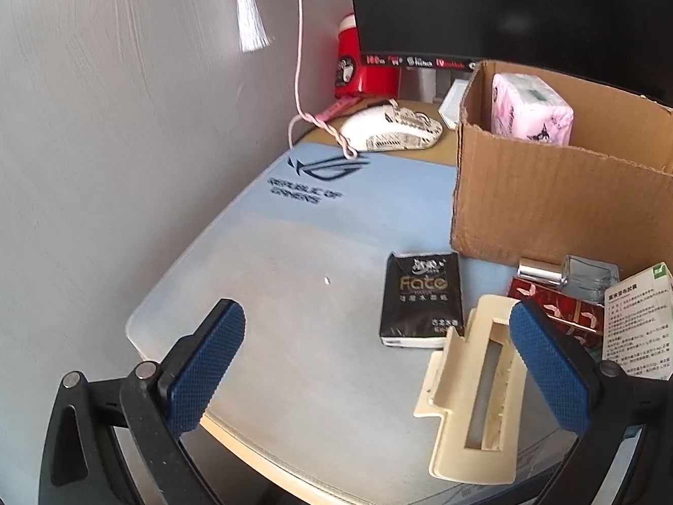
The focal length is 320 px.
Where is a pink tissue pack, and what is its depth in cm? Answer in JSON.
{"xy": [528, 110], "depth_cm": 16.3}
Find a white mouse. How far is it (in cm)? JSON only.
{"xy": [377, 128], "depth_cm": 33.2}
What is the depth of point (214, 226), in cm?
27.6
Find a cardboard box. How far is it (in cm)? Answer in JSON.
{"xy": [641, 190], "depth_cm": 12.8}
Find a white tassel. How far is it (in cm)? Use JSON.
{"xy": [250, 27], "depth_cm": 26.9}
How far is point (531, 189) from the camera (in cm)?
16.2
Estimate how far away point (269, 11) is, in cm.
31.2
